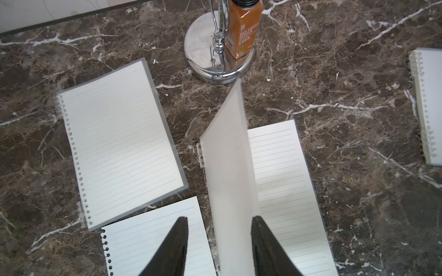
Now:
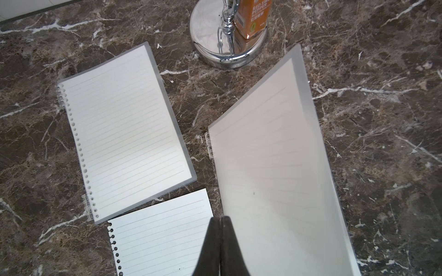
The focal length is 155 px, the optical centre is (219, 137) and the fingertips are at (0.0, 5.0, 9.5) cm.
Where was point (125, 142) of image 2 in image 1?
[120, 152]
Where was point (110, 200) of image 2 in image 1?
[104, 207]
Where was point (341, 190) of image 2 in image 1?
[321, 197]
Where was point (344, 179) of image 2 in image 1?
[324, 188]
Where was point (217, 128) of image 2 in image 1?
[208, 139]
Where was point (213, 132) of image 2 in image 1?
[204, 143]
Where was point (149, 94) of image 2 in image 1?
[145, 106]
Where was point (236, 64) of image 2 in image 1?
[227, 81]
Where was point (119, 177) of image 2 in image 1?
[113, 185]
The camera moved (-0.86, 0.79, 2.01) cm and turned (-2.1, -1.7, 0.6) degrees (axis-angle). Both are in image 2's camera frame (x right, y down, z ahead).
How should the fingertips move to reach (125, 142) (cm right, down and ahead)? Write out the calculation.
In image 1: (120, 152)
Lens distortion: small
Corrected for the turn = (120, 152) rotated by (2.1, 1.7, -0.6) degrees = (127, 147)
Shift in y = 147 − 142 = 5 px, too small to triangulate
Estimated depth ≈ 27.6 cm
Right of the camera = (x − centre x) × depth ÷ focal length = (125 − 219) × 27.6 ÷ 155 = -16.7 cm
Down from the camera = (y − centre y) × depth ÷ focal length = (142 − 137) × 27.6 ÷ 155 = 0.9 cm
From the fingertips = (right, down, depth) − fingertips = (-16.7, 0.9, 27.6) − (0.0, 5.0, 9.5) = (-16.7, -4.1, 18.1) cm
Would the fingertips close on that exact spot? no
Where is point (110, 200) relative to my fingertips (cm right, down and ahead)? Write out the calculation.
In image 1: (104, 207)
Lens distortion: small
Corrected for the turn = (104, 207) rotated by (2.1, 1.7, -0.6) degrees = (113, 200)
Shift in x = 113 − 110 = 3 px, too small to triangulate
Estimated depth ≈ 26.2 cm
Right of the camera ≈ -18.4 cm
Down from the camera ≈ 10.0 cm
From the fingertips = (right, down, depth) − fingertips = (-18.4, 10.0, 26.2) − (0.0, 5.0, 9.5) = (-18.4, 5.0, 16.7) cm
Would the fingertips close on that exact spot? no
